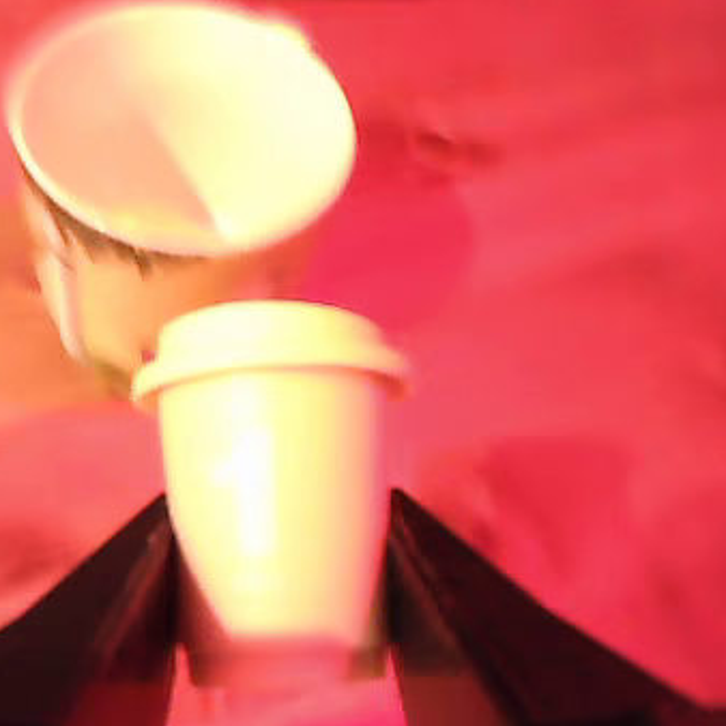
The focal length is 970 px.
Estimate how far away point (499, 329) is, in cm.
30.6
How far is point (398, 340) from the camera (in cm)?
29.9
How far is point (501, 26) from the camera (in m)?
0.396
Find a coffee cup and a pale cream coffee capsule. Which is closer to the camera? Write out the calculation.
Coffee cup: at (179, 149), depth ≈ 28.3 cm
Pale cream coffee capsule: at (271, 471), depth ≈ 11.2 cm
Comparison: 11.2 < 28.3
Answer: pale cream coffee capsule
